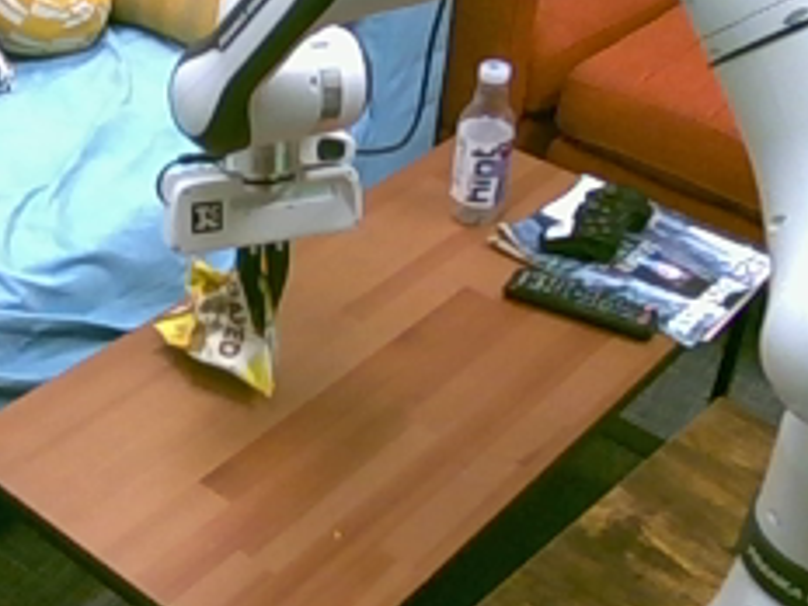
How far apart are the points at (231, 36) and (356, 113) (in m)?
0.16
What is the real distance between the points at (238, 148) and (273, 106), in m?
0.04
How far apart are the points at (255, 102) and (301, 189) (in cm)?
22.2
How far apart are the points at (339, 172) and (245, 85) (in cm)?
25.3
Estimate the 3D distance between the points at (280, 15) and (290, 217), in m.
0.32
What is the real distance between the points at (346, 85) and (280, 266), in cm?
24.2
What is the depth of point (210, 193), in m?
1.31
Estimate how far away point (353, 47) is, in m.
1.20
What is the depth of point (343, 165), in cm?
133.5
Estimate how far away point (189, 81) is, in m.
1.15
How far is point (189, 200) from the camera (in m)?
1.30
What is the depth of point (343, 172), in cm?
134.0
